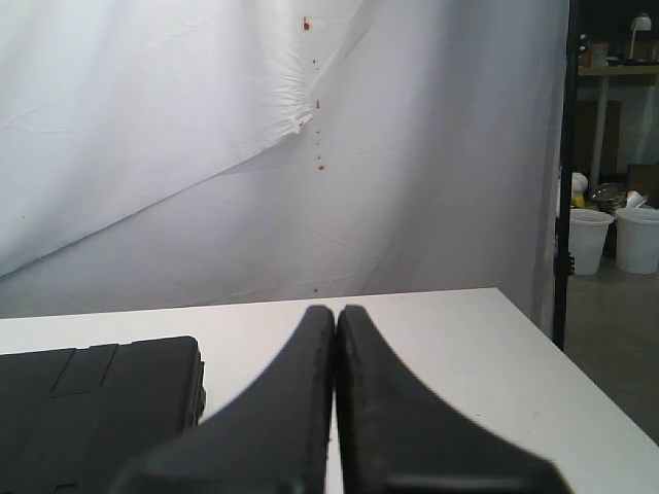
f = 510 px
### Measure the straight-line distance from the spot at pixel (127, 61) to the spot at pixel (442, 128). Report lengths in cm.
Approximately 60.0cm

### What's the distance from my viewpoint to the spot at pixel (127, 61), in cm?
Approximately 90.0cm

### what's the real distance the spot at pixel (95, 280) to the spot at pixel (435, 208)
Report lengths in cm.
Approximately 70.1cm

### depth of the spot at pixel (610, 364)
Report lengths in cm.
Approximately 201.1cm

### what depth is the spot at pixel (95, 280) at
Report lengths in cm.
Approximately 101.2cm

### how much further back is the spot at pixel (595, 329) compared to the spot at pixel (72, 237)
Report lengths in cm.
Approximately 130.4cm

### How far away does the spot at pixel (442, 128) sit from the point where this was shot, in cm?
Approximately 101.5cm

